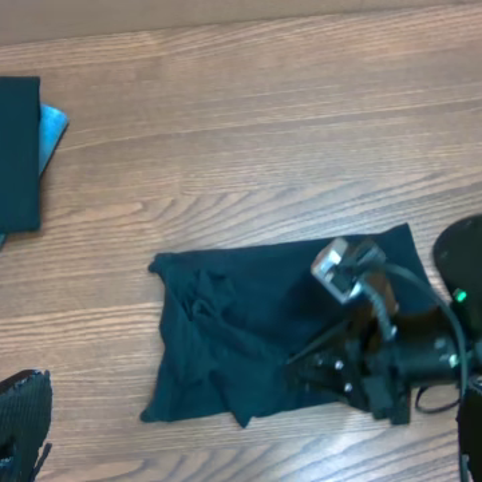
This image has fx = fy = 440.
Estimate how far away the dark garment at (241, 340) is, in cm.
47.6
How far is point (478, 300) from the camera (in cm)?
25.5
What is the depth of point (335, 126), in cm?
55.6
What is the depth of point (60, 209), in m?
0.521
